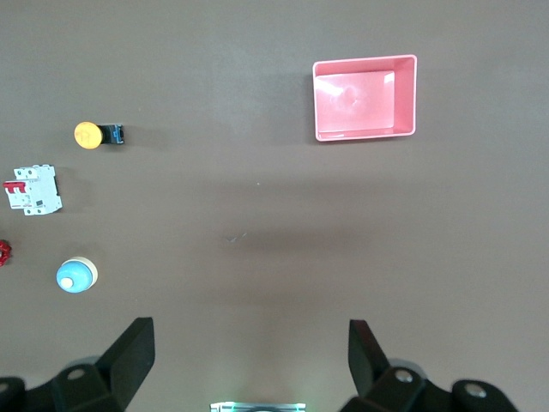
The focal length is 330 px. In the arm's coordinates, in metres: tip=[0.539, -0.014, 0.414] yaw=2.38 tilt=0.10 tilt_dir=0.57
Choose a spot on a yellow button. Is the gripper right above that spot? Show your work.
Yellow button: pixel (88, 136)
Where the gripper would land: (273, 190)
Gap right in the picture ~ -0.265 m
Gap up in the picture ~ 0.094 m
Picture right, in the arm's axes = (cos(yaw), sin(yaw)) = (cos(2.38), sin(2.38)) = (-0.724, 0.690)
Picture up, in the arm's axes = (-sin(yaw), cos(yaw)) = (-0.690, -0.724)
Move = gap right * picture right + gap up * picture up = -0.265 * (-0.724, 0.690) + 0.094 * (-0.690, -0.724) = (0.127, -0.251) m
Goal = tip + move = (0.539, -0.014) + (0.127, -0.251) = (0.666, -0.265) m
Length of the move = sqrt(0.127**2 + (-0.251)**2) = 0.281 m
Lined up (within 0.02 m)? 0.281 >= 0.02, so no
